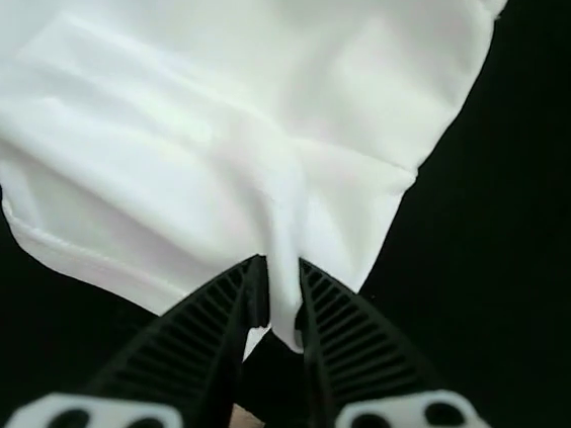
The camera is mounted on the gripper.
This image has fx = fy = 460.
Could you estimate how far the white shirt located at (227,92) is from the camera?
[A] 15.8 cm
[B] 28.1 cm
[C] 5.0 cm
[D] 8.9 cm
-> A
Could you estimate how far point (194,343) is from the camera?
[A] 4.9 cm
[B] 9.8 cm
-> B
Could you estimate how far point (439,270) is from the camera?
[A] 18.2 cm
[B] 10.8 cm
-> A
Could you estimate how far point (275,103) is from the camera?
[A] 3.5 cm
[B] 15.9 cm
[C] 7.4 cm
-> B
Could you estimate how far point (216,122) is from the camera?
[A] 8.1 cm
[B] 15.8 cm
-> B
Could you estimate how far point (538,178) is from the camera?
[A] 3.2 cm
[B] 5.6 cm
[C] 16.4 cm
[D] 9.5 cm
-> C
